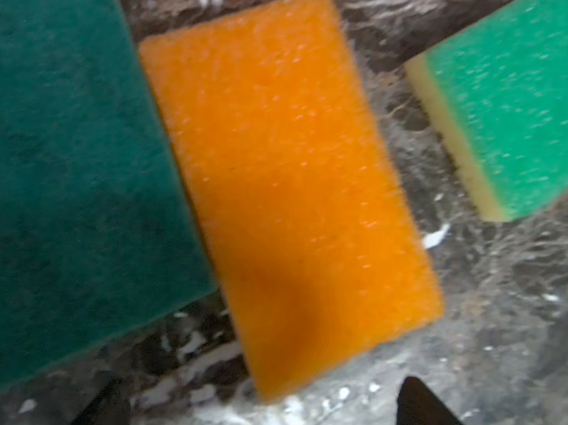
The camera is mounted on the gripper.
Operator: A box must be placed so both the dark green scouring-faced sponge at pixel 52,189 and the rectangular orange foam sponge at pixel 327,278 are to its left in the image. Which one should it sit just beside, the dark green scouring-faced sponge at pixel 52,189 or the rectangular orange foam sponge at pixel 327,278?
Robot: the rectangular orange foam sponge
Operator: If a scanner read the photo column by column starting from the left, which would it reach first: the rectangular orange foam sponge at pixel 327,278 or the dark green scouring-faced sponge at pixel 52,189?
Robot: the dark green scouring-faced sponge
